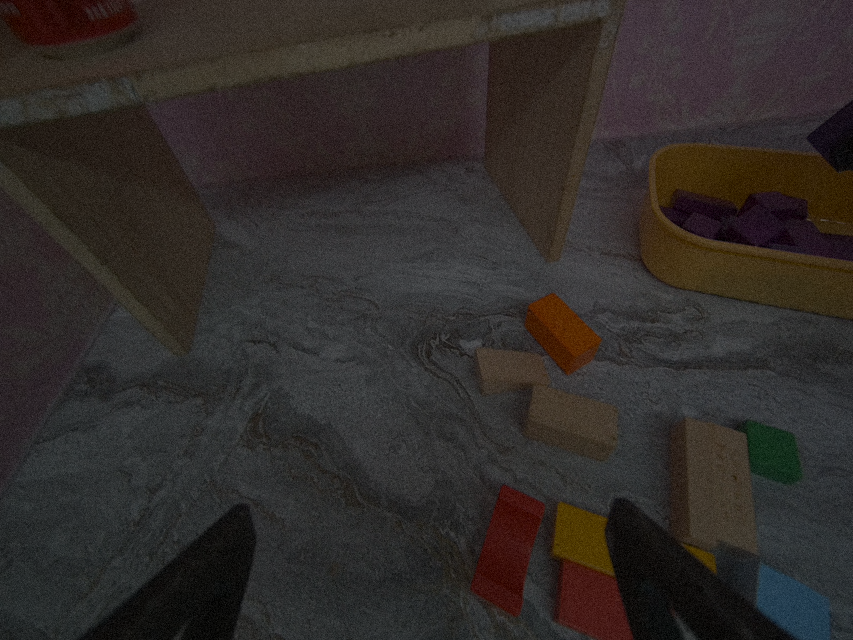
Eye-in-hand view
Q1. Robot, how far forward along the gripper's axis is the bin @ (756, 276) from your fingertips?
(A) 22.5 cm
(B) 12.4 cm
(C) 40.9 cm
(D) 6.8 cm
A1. (A)

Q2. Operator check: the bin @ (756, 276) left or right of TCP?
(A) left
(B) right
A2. (B)

